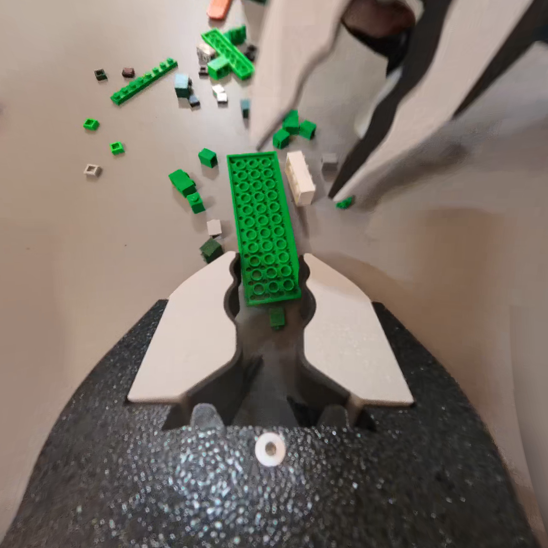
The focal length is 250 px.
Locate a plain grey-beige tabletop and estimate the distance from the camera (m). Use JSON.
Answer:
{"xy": [48, 266], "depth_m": 0.147}

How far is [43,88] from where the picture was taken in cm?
19.4

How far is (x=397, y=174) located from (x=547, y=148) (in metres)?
0.130

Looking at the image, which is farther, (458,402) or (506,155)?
(506,155)

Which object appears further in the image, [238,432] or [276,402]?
[276,402]

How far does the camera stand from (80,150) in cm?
17.7

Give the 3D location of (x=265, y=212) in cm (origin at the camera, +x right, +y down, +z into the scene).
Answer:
(-0.5, -3.7, 14.9)

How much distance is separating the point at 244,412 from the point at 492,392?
0.445 ft

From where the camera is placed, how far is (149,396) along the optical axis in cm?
6.2

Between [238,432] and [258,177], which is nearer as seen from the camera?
[238,432]

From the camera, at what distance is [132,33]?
223 mm

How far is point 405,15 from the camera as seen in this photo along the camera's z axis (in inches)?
5.04

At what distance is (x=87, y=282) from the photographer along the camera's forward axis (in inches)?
5.74

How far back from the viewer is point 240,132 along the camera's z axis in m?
0.192

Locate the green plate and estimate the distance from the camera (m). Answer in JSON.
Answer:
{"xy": [265, 230], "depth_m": 0.145}

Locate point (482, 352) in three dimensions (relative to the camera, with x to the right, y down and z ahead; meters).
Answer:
(0.119, 0.045, 0.149)

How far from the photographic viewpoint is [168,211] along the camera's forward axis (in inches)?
6.52

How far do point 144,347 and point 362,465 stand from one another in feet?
0.205
